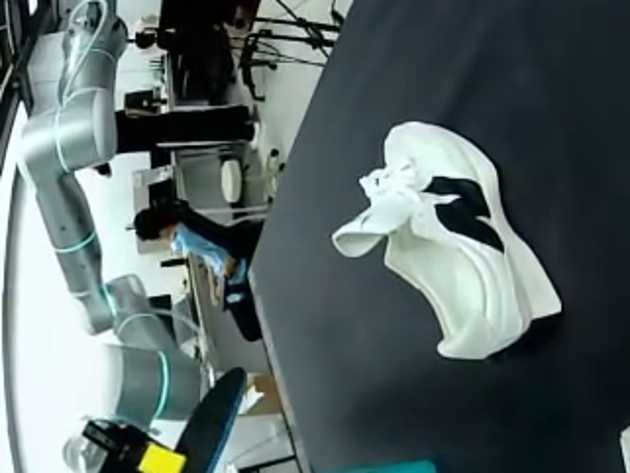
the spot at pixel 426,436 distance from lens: 20.7 inches
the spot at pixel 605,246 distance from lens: 11.4 inches
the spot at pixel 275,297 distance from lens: 43.9 inches
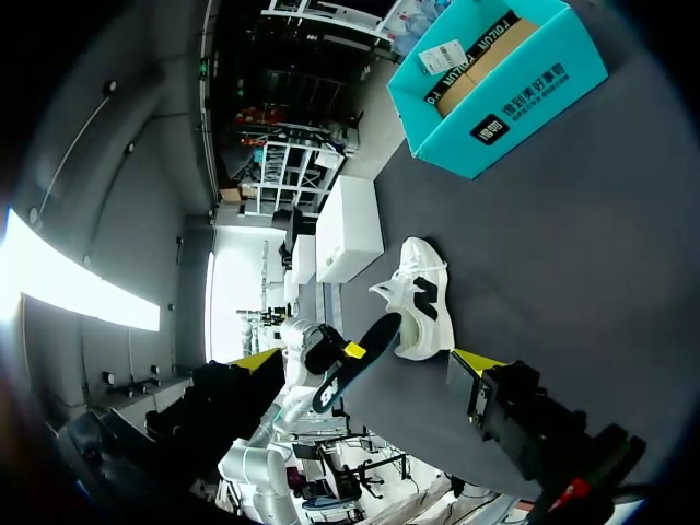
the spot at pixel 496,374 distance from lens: 2.6 inches
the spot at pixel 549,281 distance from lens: 10.7 inches
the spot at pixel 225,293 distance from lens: 170.1 inches
